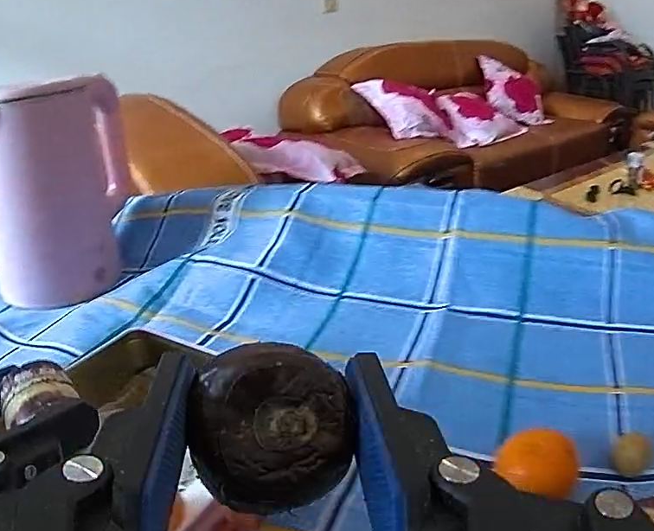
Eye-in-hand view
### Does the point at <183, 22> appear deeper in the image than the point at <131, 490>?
Yes

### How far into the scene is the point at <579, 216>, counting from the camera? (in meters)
Approximately 0.45 m

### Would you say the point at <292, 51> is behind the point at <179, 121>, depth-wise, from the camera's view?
Yes

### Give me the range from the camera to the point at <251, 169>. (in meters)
Approximately 1.26 m

